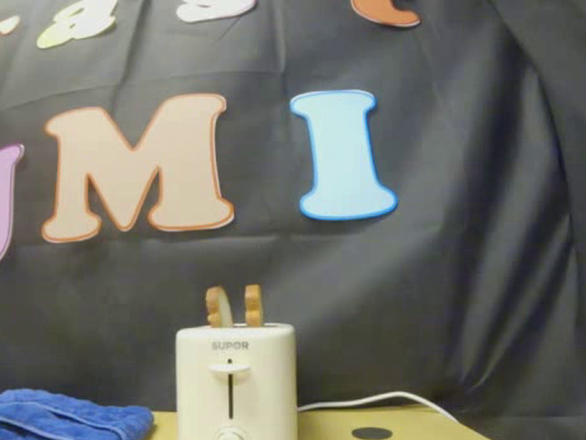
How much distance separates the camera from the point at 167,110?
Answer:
about 0.835 meters
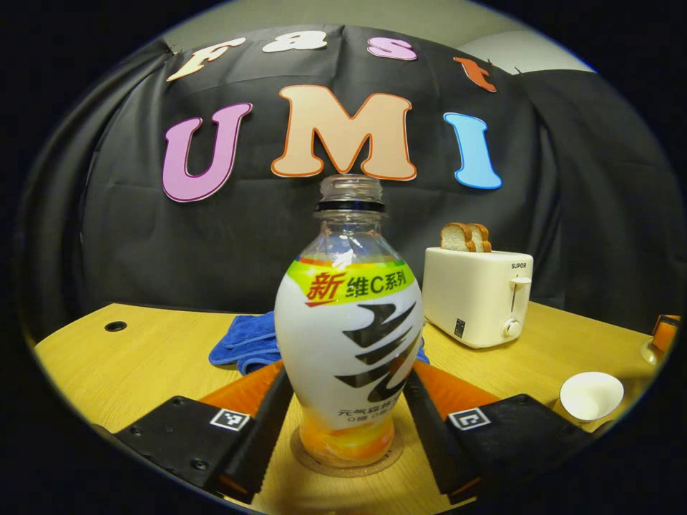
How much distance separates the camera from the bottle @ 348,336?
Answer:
about 0.081 meters
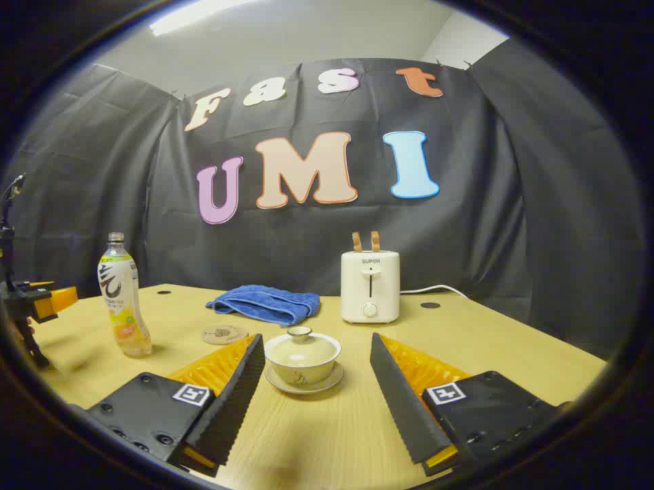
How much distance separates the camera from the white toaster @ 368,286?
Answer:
about 0.468 meters
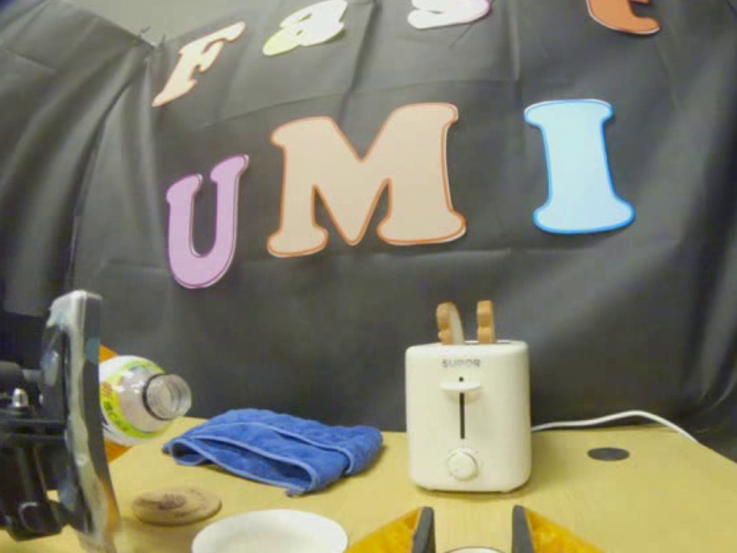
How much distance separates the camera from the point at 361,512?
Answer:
about 0.365 meters
